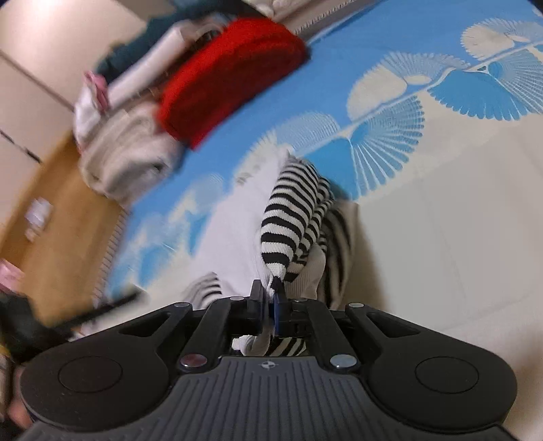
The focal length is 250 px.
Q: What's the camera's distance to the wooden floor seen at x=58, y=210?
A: Approximately 967 millimeters
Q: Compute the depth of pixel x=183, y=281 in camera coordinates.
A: Approximately 535 millimeters
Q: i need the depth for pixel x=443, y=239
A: Approximately 222 millimeters
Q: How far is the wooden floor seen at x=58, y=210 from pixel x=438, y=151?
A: Approximately 1486 millimeters
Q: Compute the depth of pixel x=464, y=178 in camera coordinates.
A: Approximately 228 millimeters
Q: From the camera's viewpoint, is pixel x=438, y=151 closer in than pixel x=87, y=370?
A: No
